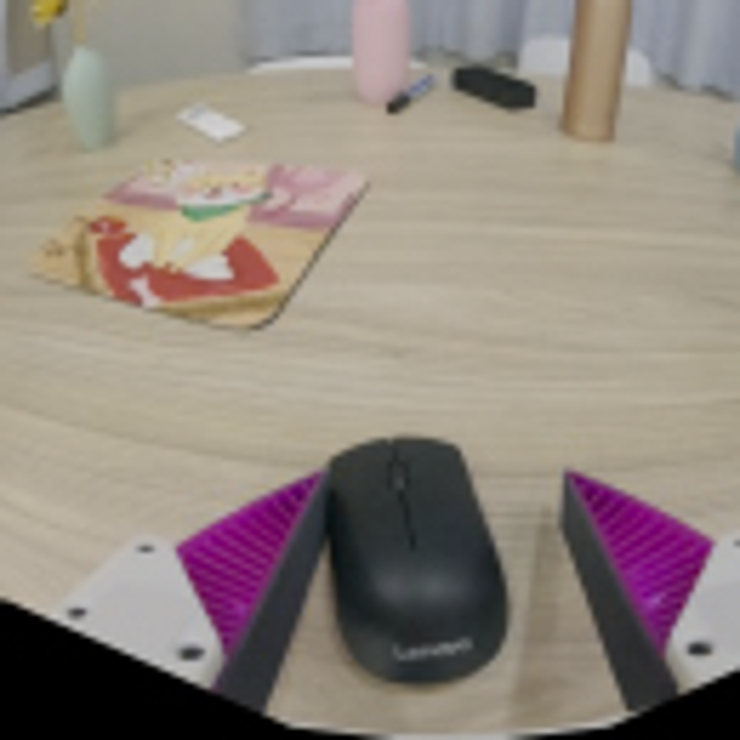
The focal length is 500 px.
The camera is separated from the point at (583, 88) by 42.9 cm.
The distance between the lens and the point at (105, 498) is 21.1 cm.
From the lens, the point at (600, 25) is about 37.1 cm away.
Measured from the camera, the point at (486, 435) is 23.0 cm away.
